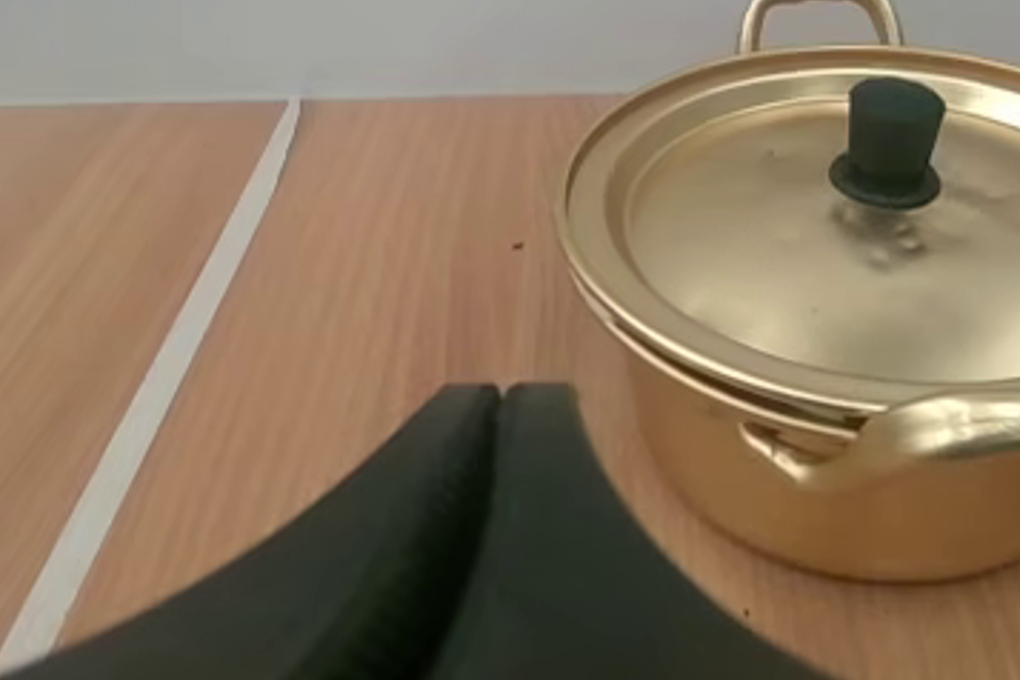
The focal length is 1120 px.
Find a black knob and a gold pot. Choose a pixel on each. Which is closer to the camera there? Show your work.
Black knob: at (895, 135), depth ≈ 27.2 cm
Gold pot: at (901, 470), depth ≈ 20.7 cm
Comparison: 20.7 < 27.2
Answer: gold pot
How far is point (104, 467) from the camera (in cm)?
31.1
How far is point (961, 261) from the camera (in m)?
0.263
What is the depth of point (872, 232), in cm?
27.0
